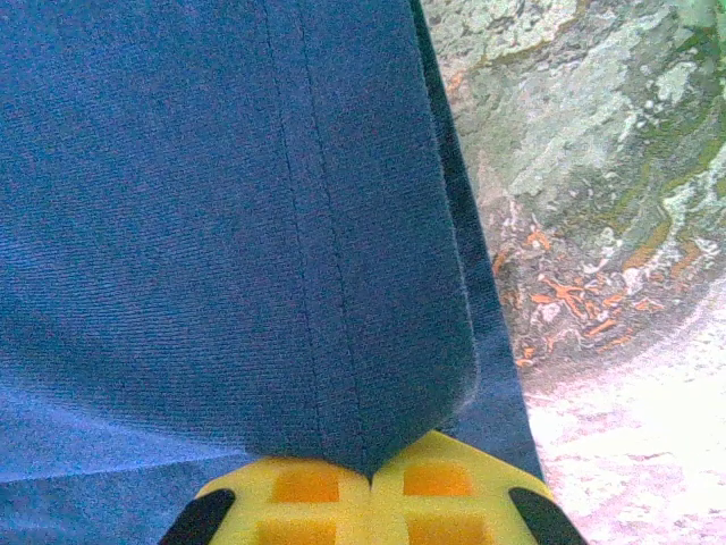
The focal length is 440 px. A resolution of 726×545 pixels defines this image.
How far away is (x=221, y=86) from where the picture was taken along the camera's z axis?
0.10 metres

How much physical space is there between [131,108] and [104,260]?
35 mm

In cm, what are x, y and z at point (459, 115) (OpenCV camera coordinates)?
(2.1, -3.5, 9.9)

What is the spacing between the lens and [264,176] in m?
0.09

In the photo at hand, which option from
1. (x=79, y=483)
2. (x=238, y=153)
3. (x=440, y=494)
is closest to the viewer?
(x=440, y=494)

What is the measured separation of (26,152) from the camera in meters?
0.10

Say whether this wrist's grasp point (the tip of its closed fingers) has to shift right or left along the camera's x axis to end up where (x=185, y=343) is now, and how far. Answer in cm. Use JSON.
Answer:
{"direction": "left", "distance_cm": 4.0}

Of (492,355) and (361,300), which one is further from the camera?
(492,355)

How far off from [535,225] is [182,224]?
0.08 meters

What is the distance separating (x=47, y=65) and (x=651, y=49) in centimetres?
13.5

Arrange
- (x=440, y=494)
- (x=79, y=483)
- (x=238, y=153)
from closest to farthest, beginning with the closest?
(x=440, y=494) → (x=238, y=153) → (x=79, y=483)

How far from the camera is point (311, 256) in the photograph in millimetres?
88

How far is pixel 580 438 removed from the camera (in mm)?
114

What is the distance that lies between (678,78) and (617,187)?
0.03 m

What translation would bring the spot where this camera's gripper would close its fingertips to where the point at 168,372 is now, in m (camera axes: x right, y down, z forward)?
(-0.044, -0.014, 0.003)

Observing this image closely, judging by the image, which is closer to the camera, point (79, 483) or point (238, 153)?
point (238, 153)

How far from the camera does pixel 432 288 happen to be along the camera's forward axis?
3.40 inches

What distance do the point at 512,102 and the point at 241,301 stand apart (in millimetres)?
73

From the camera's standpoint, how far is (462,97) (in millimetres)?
98

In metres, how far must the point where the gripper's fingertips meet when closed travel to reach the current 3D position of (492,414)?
0.04

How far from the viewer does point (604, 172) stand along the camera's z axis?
99 mm

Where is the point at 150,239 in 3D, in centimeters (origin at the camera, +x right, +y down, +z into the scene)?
(-4.8, -0.8, 9.8)

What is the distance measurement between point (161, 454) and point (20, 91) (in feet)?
0.33

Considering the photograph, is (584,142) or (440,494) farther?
(584,142)

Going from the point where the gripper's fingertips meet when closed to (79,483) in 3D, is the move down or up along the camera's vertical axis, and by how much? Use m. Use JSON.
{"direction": "down", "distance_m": 0.029}

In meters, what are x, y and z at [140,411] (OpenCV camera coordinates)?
(-0.051, 0.031, 0.099)

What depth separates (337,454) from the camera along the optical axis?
0.07 metres
